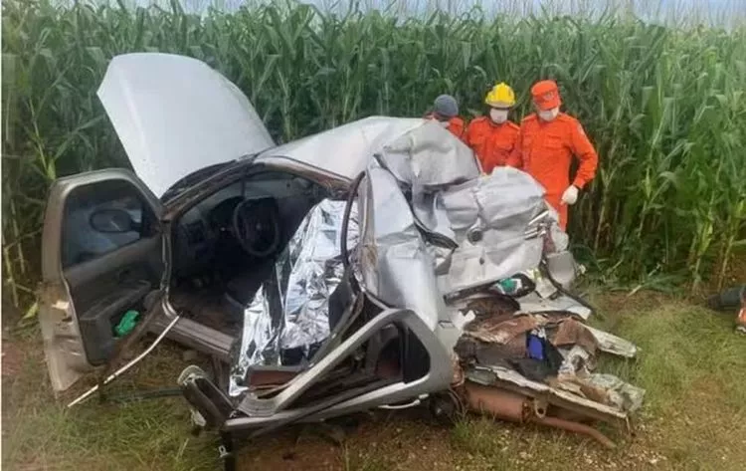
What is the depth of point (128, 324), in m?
2.979
